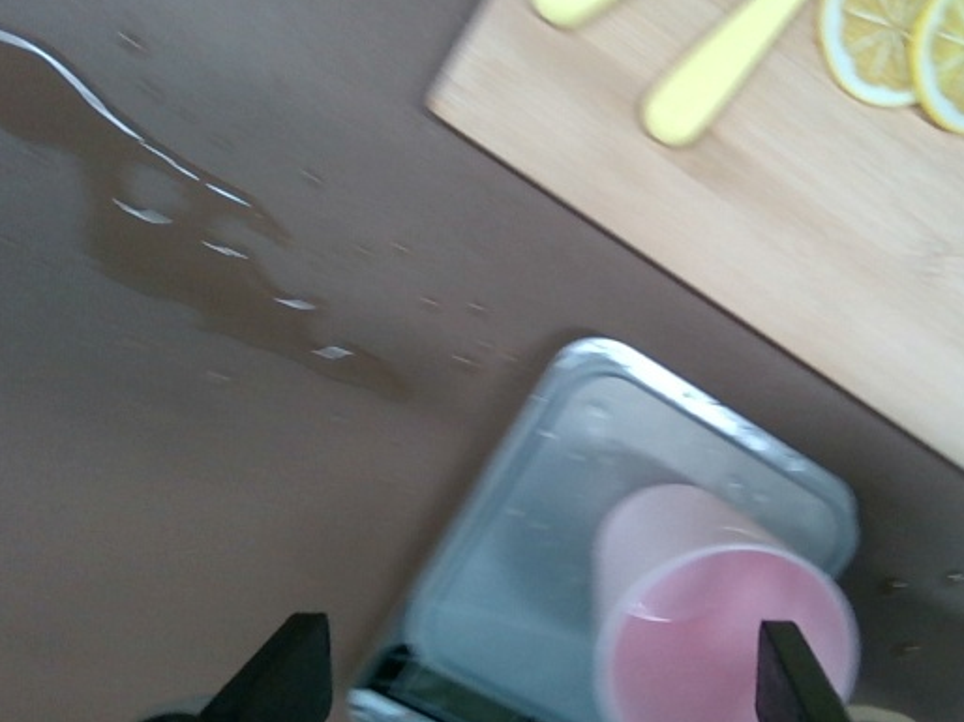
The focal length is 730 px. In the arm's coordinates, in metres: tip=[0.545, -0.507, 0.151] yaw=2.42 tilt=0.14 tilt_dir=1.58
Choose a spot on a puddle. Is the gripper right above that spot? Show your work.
Puddle: pixel (165, 225)
Where the gripper would land: (534, 487)
Error right in the image ≈ -0.142 m
Error up in the image ≈ 0.102 m
Image right, in the arm's axes = (cos(yaw), sin(yaw)) = (cos(2.42), sin(2.42)) = (-0.751, 0.661)
Image up, in the arm's axes = (-sin(yaw), cos(yaw)) = (-0.661, -0.751)
Move = error right × image right + error up × image up = -0.142 × (-0.751, 0.661) + 0.102 × (-0.661, -0.751) = (0.039, -0.170) m
New position = tip + move = (0.545, -0.507) + (0.039, -0.170) = (0.584, -0.677) m
Length of the move = √(0.039² + (-0.170)²) = 0.174 m
Lined up (within 0.02 m)? 0.174 ≥ 0.02, so no
